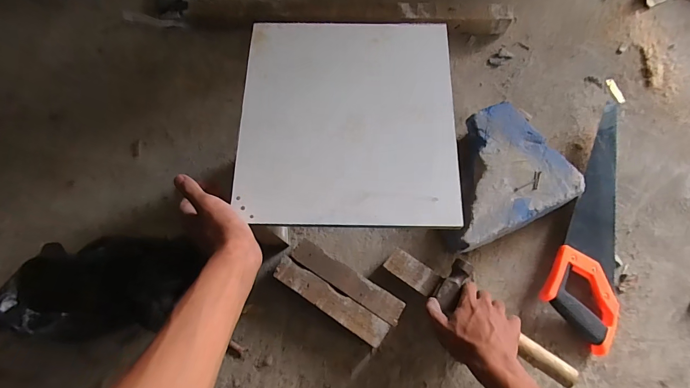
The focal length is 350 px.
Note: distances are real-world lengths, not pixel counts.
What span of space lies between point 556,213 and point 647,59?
0.420 meters

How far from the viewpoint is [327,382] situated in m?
0.539

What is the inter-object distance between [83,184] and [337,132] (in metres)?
0.530

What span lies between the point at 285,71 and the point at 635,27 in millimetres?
796

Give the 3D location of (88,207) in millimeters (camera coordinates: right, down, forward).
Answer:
(-468, 24, 636)

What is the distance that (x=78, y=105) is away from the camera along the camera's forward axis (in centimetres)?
73.6

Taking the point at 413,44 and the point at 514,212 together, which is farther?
the point at 514,212

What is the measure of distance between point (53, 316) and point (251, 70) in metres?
0.415

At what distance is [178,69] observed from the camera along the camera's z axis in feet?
2.441

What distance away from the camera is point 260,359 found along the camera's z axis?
0.553 m

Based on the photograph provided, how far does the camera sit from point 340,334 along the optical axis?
559 millimetres

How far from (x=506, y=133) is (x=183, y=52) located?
68.0 cm

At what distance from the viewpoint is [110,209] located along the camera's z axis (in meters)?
0.639

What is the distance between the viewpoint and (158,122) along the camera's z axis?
2.326ft

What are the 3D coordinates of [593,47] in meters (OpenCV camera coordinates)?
(0.533, -0.314, 0.746)

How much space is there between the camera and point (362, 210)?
41.6cm

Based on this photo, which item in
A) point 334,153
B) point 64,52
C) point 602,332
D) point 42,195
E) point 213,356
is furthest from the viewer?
point 64,52

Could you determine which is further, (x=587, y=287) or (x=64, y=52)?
(x=64, y=52)

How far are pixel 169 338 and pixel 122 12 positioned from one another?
83.1 centimetres

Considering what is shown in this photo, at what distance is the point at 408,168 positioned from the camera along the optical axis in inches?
17.12

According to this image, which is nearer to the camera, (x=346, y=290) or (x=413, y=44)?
(x=413, y=44)

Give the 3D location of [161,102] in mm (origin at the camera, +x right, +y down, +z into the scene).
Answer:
(-381, -189, 722)

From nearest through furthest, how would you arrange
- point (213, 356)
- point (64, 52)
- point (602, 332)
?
point (213, 356) < point (602, 332) < point (64, 52)
